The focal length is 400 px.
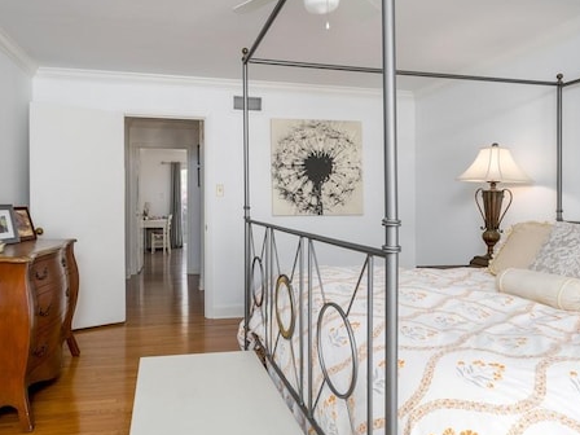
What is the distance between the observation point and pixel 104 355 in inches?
111

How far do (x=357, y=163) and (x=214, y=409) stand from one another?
3294 mm

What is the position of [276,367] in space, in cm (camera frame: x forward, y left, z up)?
(182, 7, -66)

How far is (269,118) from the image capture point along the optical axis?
400cm

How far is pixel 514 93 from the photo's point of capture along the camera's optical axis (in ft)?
10.4

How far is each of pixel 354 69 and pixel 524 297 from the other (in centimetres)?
152

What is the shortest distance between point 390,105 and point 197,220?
5290 millimetres

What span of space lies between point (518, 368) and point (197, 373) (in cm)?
117

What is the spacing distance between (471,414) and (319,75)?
335 centimetres

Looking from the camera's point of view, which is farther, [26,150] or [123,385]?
[26,150]

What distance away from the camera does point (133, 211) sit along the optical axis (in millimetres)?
5807

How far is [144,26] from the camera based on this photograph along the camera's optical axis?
253 centimetres

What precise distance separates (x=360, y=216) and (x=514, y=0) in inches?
93.0

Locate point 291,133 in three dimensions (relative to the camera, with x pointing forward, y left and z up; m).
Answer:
(4.06, -0.01, 0.85)

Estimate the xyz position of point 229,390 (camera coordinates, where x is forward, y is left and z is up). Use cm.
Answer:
(156, 24, -67)

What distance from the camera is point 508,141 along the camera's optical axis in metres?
3.25

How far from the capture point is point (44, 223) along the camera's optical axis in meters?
3.09

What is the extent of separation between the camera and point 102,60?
3.12 metres

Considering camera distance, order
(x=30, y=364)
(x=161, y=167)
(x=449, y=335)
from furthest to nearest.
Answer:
(x=161, y=167) → (x=30, y=364) → (x=449, y=335)

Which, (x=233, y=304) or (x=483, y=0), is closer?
(x=483, y=0)

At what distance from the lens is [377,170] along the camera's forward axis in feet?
14.2

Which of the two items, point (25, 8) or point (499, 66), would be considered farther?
point (499, 66)

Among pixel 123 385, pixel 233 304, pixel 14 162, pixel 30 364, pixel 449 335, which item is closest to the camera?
pixel 449 335
